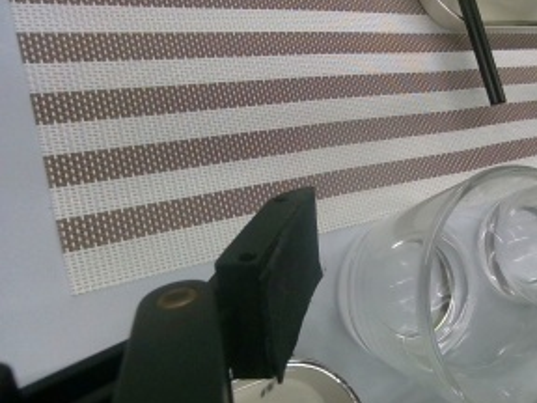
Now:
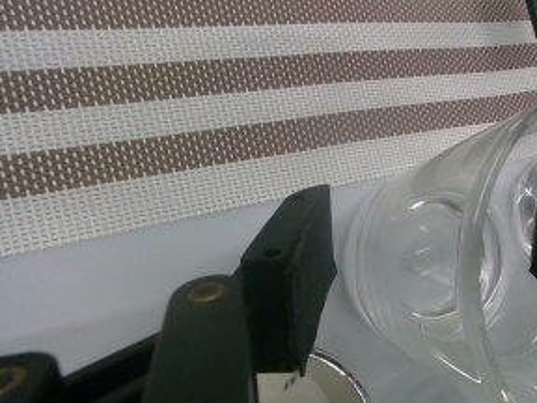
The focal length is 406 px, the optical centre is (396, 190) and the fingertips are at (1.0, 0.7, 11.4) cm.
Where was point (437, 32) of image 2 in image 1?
[410, 101]
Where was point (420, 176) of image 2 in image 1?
[401, 220]
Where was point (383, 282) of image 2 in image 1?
[370, 308]
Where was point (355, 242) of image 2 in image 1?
[346, 277]
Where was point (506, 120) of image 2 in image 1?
[472, 171]
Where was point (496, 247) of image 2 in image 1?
[463, 278]
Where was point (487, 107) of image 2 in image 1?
[454, 160]
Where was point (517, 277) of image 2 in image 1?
[482, 302]
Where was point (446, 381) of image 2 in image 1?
[429, 388]
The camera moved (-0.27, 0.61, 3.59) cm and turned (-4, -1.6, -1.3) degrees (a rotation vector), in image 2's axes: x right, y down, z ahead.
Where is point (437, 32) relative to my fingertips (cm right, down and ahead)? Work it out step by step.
Same point in image 1: (410, 101)
Lens distortion: small
Without the rotation = (410, 101) rotated by (4, 1.6, 1.3) degrees = (424, 71)
Parallax in y = 71 - 32 = 39 px
Pixels from centre = 71 - 190 = -119 px
Depth = (focal length * move down - pixels from centre * move ahead) / parallax = (406 * 0.61 - (-119) * 3.59) / 39 = (247.66 - (-427.21)) / 39 = 674.87 / 39 = 17.3 cm
Right of the camera = (x - centre x) * depth / focal length = (437 - 396) * 17.3 / 406 = 1.7 cm
Down from the camera = (y - centre y) * depth / focal length = (32 - 190) * 17.3 / 406 = -6.7 cm
Offset = (right, down, depth) - fingertips = (1.7, -6.7, 17.3) - (1.0, 0.7, 11.4) = (0.7, -7.4, 5.9) cm
Would closing now pinch that exact spot? no
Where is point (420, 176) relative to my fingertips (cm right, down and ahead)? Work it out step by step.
Same point in image 1: (401, 220)
Lens distortion: small
Without the rotation = (401, 220) rotated by (4, 1.6, 1.3) degrees = (412, 192)
Parallax in y = 192 - 176 = 16 px
Pixels from centre = 192 - 190 = 2 px
Depth = (focal length * move down - pixels from centre * move ahead) / parallax = (406 * 0.61 - 2 * 3.59) / 16 = (247.66 - 7.18) / 16 = 240.48 / 16 = 15.0 cm
Right of the camera = (x - centre x) * depth / focal length = (420 - 396) * 15.0 / 406 = 0.9 cm
Down from the camera = (y - centre y) * depth / focal length = (176 - 190) * 15.0 / 406 = -0.5 cm
Offset = (right, down, depth) - fingertips = (0.9, -0.5, 15.0) - (1.0, 0.7, 11.4) = (-0.1, -1.2, 3.6) cm
Would closing now pinch that exact spot? no
